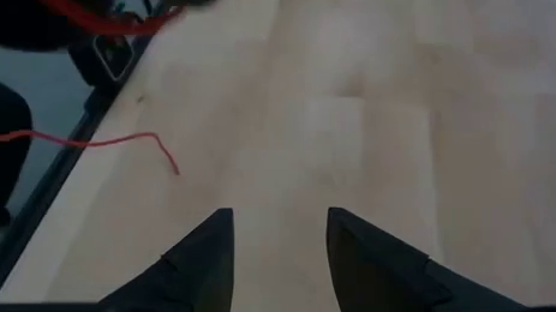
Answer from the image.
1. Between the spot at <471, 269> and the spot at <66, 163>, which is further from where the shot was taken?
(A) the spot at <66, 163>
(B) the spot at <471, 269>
(A) the spot at <66, 163>
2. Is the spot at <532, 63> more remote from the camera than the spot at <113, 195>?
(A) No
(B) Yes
(B) Yes
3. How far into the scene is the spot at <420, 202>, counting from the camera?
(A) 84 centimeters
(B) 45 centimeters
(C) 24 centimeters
(C) 24 centimeters
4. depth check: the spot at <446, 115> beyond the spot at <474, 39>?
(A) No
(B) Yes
(A) No
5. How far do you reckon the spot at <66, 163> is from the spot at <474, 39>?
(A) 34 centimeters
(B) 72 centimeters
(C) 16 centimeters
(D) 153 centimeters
(A) 34 centimeters
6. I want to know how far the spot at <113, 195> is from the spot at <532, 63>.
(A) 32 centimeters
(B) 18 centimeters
(A) 32 centimeters
